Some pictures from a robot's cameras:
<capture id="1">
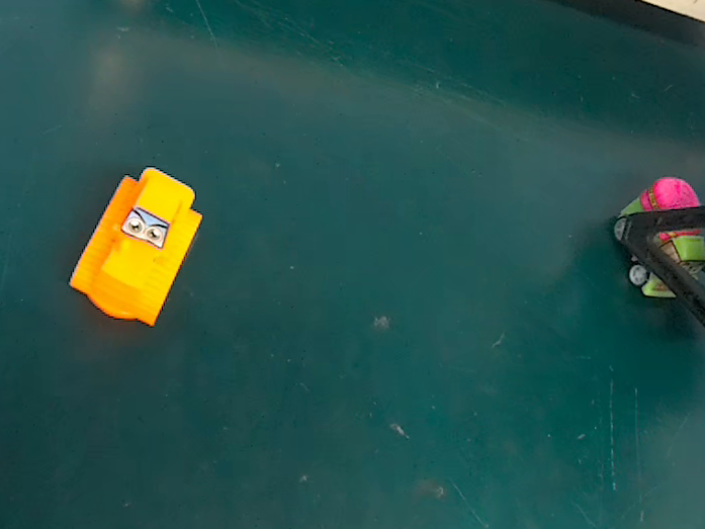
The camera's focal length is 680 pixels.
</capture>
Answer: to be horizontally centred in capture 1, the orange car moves right.
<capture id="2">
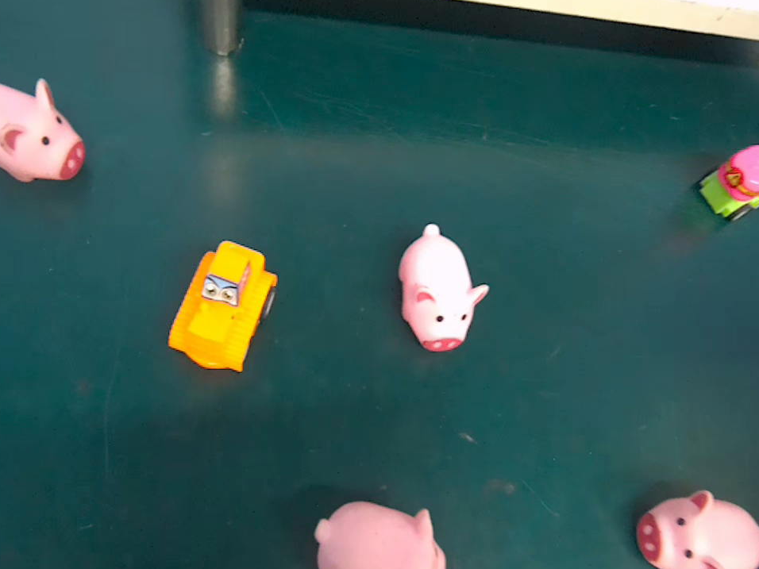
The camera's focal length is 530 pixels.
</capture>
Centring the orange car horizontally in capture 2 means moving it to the right.
